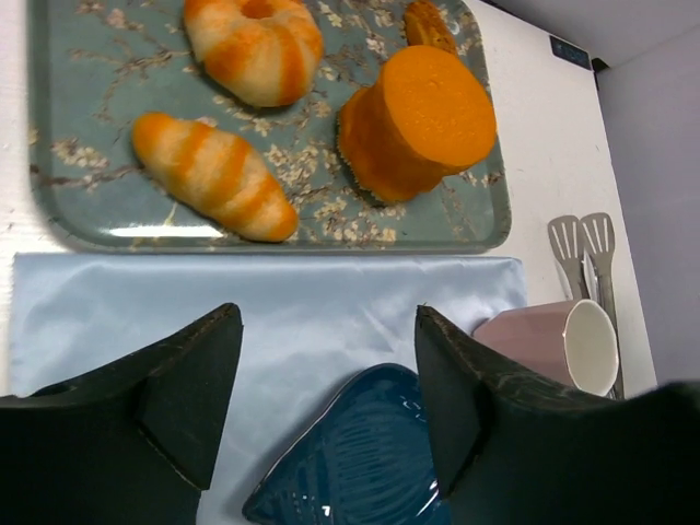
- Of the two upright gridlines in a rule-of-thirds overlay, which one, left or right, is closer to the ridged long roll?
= left
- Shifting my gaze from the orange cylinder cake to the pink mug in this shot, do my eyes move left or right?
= right
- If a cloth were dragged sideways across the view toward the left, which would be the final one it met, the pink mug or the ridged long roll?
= the ridged long roll
